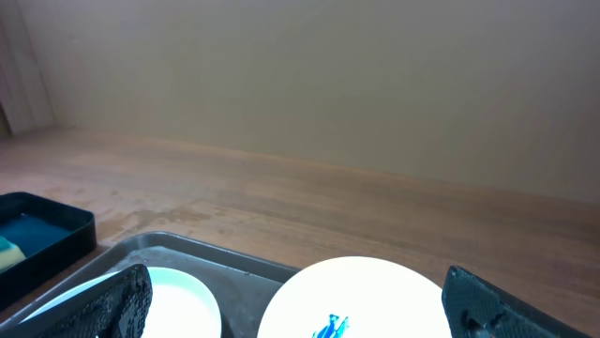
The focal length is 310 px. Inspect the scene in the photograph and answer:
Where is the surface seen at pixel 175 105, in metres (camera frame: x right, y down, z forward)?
(-0.293, -0.150, 0.732)

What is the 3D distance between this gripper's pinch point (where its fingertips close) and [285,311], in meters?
0.211

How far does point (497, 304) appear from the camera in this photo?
0.070 metres

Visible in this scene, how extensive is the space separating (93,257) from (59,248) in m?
0.041

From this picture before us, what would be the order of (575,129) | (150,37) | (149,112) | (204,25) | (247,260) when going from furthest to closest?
1. (149,112)
2. (150,37)
3. (204,25)
4. (575,129)
5. (247,260)

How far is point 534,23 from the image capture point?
44.6 cm

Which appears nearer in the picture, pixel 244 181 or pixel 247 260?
pixel 247 260

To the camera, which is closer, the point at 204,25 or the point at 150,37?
the point at 204,25

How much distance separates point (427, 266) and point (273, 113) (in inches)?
16.65

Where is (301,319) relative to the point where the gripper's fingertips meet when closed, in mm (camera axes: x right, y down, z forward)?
(4, 105, 185)

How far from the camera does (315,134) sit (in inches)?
25.15

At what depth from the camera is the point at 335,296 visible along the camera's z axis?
29.8 centimetres

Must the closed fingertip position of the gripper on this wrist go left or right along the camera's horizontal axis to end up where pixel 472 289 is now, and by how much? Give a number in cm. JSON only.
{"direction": "right", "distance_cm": 4.7}

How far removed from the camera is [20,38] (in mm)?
803

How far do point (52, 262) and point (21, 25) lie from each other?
0.804 metres

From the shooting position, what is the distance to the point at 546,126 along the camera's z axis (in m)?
0.493

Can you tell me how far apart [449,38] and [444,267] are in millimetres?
357

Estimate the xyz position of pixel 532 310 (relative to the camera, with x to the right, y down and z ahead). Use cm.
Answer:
(5.1, 3.1, 6.6)

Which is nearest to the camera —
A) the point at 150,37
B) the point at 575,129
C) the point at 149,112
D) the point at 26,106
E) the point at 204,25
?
the point at 575,129

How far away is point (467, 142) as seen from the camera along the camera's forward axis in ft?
1.783

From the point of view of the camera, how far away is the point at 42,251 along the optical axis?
0.326 meters

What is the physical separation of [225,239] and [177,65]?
1.511 feet

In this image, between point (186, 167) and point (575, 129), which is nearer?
point (575, 129)

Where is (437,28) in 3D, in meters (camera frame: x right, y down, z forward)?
(0.227, -0.226, 0.489)

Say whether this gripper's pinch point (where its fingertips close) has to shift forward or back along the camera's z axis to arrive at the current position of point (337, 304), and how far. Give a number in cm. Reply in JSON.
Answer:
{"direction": "forward", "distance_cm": 19.8}

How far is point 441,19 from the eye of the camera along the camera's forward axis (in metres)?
0.482

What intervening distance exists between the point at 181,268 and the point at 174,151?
0.414 metres
